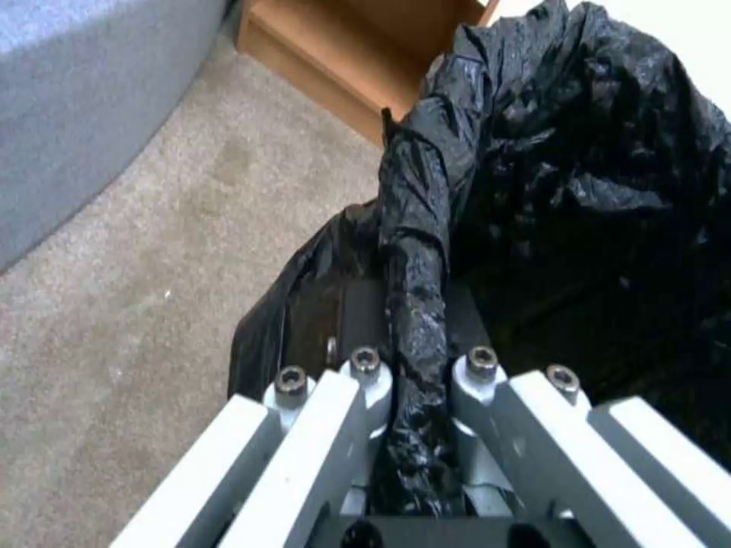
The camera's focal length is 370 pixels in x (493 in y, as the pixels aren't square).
Question: dist the spot at pixel [71, 306] to the spot at pixel [548, 179]?
[A] 32 inches
[B] 60 inches
[C] 111 inches
[D] 17 inches
Answer: D

Question: Let me know the depth of the spot at pixel [152, 245].
[A] 9 inches
[B] 18 inches
[C] 72 inches
[D] 35 inches
Answer: B

Question: How far is the spot at pixel [208, 202] away from the spot at pixel [298, 206]?
[A] 5 inches
[B] 9 inches
Answer: A

Question: distance from camera to the spot at pixel [304, 208]?
[A] 24 inches
[B] 41 inches
[C] 72 inches
[D] 13 inches
Answer: A

Question: Of the spot at pixel [208, 202] and the spot at pixel [548, 179], which sits deeper in the scene?
[A] the spot at pixel [548, 179]
[B] the spot at pixel [208, 202]
Answer: B

Question: Please give distance of the spot at pixel [152, 245] from the spot at pixel [304, 208].
[A] 9 inches
[B] 5 inches
[C] 16 inches
Answer: A

Question: Who is nearer to the camera, the spot at pixel [144, 91] or the spot at pixel [298, 206]?
[A] the spot at pixel [298, 206]
[B] the spot at pixel [144, 91]
Answer: B

